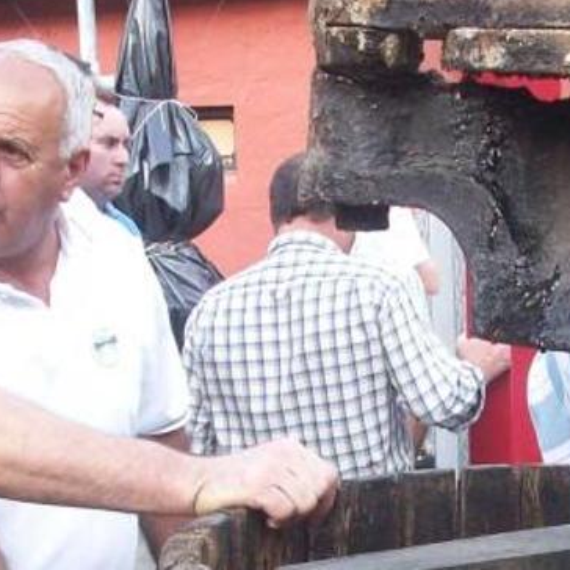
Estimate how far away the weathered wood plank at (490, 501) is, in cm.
277.9
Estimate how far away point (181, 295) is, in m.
6.273
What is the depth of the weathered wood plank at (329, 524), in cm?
263.3
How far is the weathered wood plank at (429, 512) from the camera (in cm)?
273.0
